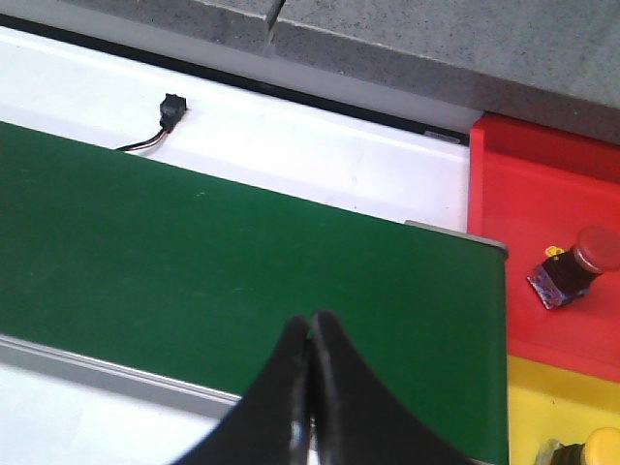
Prompt: Give the coordinates of the small black connector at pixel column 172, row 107 relative to where the fingertips meet when the gripper is closed, in mm, camera axes x right, y forward, z up.
Response: -134, 353, 144

